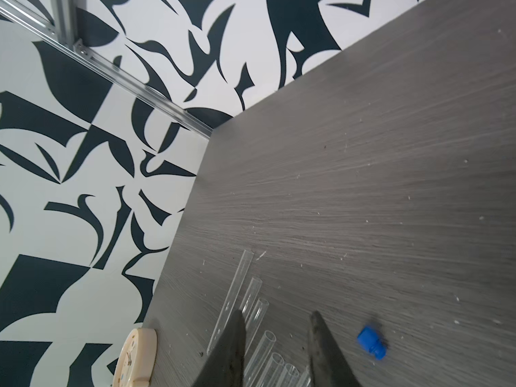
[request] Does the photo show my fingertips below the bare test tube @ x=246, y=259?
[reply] Yep.
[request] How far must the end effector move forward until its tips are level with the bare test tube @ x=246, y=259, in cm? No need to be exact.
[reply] 23 centimetres.
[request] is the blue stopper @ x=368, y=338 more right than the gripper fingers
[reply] Yep.
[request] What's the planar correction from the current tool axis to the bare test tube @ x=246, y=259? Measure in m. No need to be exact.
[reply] 0.06 metres left, 0.17 metres down.
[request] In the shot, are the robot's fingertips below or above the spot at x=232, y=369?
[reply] Above.
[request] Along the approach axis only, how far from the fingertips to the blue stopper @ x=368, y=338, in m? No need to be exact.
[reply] 0.06 metres.
